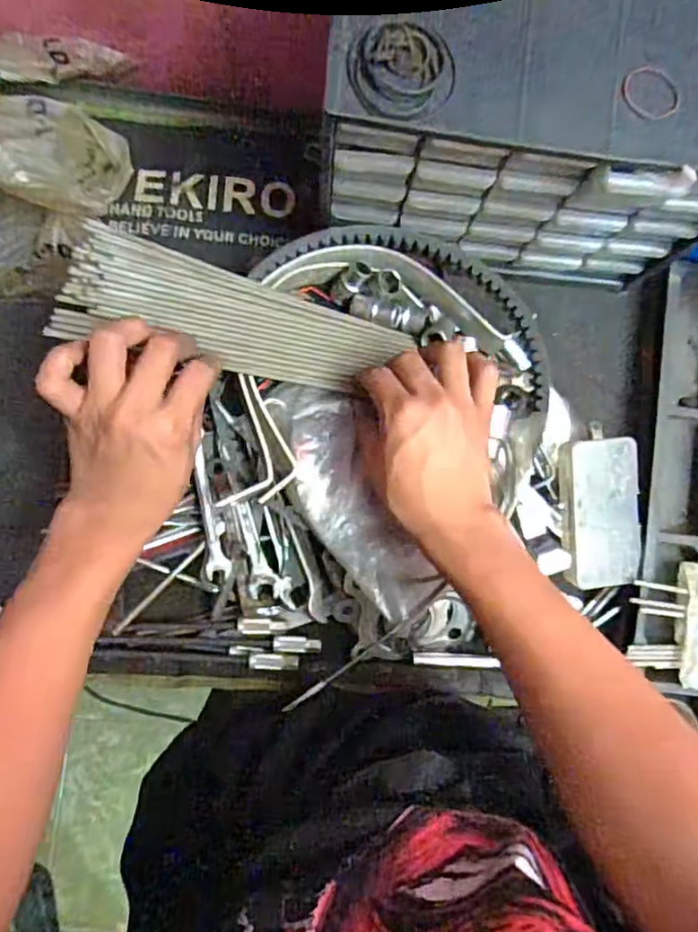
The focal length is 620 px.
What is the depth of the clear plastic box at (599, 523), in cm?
55.1
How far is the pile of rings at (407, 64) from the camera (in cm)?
36.8
